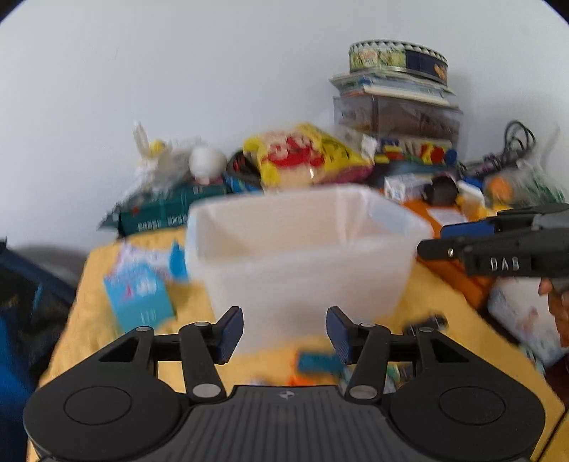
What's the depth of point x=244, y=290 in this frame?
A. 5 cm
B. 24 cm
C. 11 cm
B
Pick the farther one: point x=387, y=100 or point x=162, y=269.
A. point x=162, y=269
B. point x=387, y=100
B
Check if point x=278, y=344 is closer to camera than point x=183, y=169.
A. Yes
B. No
A
